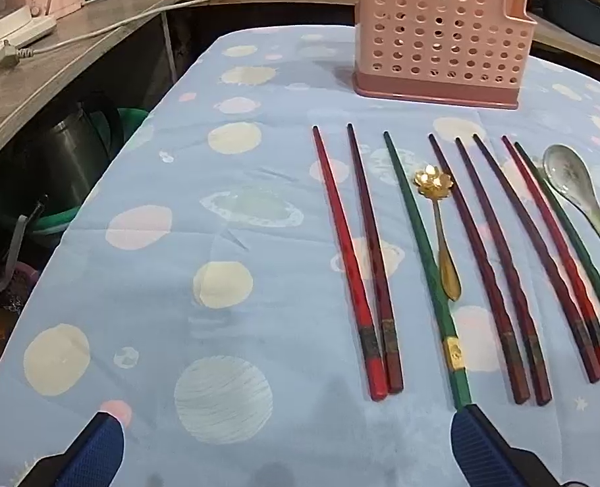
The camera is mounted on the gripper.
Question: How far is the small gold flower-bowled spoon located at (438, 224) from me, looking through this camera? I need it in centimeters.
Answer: 26.5 cm

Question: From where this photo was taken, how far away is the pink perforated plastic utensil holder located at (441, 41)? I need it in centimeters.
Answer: 34.1 cm

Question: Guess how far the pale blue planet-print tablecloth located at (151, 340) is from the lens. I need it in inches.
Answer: 8.1 in

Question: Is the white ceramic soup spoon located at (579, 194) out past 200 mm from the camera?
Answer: yes

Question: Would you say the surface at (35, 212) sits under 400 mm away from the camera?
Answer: no

